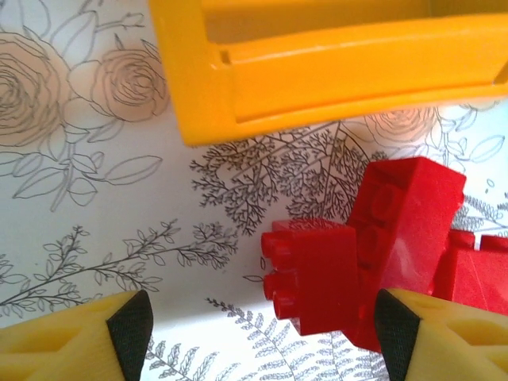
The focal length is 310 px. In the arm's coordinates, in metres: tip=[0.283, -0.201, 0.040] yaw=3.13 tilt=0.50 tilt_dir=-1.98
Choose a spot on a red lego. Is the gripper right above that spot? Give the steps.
Red lego: pixel (311, 287)
Going straight down, the gripper lands at: (247, 280)
Offset right in the image: about 0.014 m
Offset up in the image: about 0.005 m (measured parallel to the ground, though from here the point appears below the landing spot)
Image right, in the arm's axes = (cos(yaw), sin(yaw)) = (cos(3.13), sin(3.13)) = (-1.000, 0.012)
Image up, in the arm's axes = (-sin(yaw), cos(yaw)) = (-0.012, -1.000)
Move = offset right * image right + offset up * image up = 0.014 * (-1.000, 0.012) + 0.005 * (-0.012, -1.000) = (-0.014, -0.005) m
Target = tip + move = (0.283, -0.201) + (-0.014, -0.005) = (0.269, -0.206) m
Length of the move = sqrt((-0.014)^2 + (-0.005)^2) = 0.015 m
Lined up (within 0.02 m)? 0.015 < 0.02, so yes
